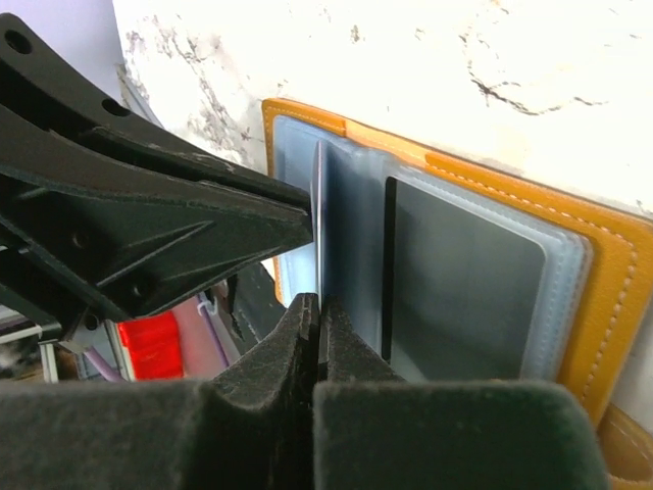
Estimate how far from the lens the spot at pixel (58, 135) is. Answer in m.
0.147 metres
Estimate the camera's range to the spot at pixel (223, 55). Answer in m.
0.238 metres
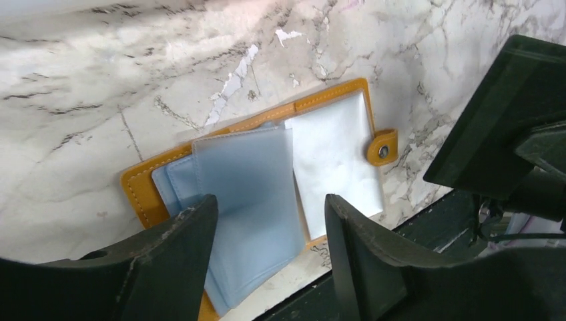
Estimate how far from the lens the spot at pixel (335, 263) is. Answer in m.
0.118 metres
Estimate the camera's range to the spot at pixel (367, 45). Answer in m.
0.203 metres
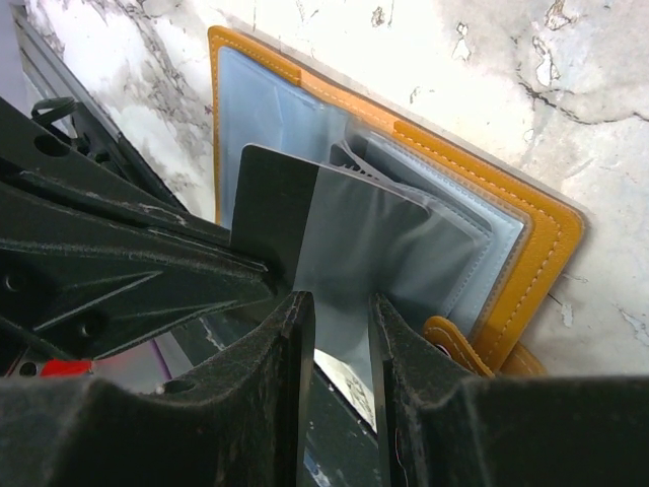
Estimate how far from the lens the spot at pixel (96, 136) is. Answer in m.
0.359 metres
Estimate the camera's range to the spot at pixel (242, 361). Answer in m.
0.087 metres
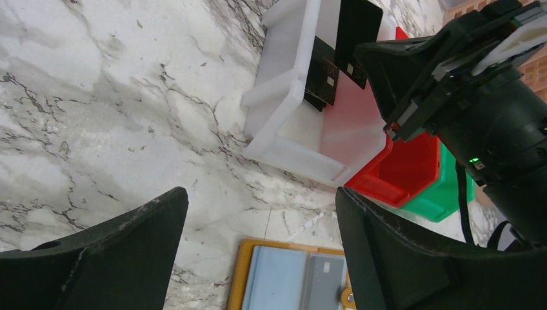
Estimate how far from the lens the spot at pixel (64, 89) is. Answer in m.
0.180 metres
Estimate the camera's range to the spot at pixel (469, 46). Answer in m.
0.154 metres
